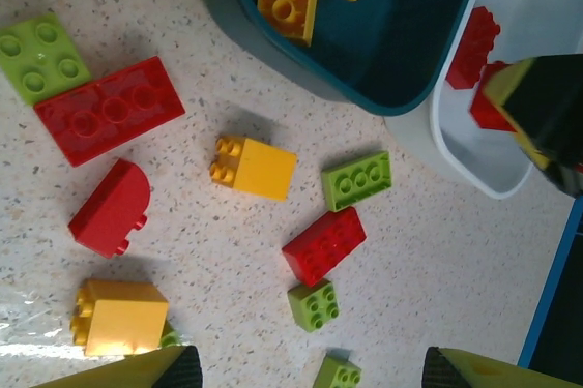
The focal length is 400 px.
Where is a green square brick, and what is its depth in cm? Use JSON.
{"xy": [33, 50], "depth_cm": 17.8}
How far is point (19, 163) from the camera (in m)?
0.20
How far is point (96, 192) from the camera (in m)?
0.21
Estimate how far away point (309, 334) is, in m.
0.34
